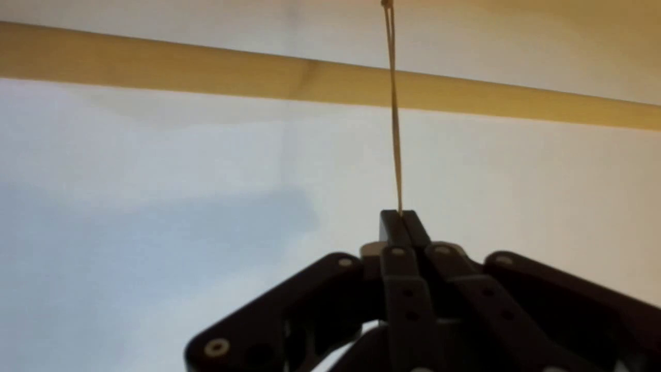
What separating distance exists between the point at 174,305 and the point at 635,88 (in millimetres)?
464

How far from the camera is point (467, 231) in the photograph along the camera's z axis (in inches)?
11.21

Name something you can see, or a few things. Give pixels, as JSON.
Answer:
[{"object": "cord", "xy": [396, 129]}]

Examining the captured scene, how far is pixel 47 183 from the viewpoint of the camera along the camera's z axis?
6.66 inches

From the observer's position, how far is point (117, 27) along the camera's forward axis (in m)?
0.186

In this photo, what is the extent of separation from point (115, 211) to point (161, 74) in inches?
2.80

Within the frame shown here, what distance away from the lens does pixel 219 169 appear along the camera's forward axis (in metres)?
0.203

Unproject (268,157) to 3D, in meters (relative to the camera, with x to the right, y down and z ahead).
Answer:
(-0.037, -0.017, 0.217)

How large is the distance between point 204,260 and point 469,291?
0.464 feet

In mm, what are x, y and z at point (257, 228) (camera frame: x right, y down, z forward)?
(-41, 23, 210)

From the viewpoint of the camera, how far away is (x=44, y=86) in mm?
172

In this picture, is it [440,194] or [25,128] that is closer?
[25,128]

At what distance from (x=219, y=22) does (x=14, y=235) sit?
14.1 cm

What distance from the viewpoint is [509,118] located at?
31.4cm

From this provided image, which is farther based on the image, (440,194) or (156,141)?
(440,194)

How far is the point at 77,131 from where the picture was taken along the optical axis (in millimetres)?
176

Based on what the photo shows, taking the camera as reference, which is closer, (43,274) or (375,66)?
(43,274)

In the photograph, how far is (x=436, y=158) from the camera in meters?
0.278
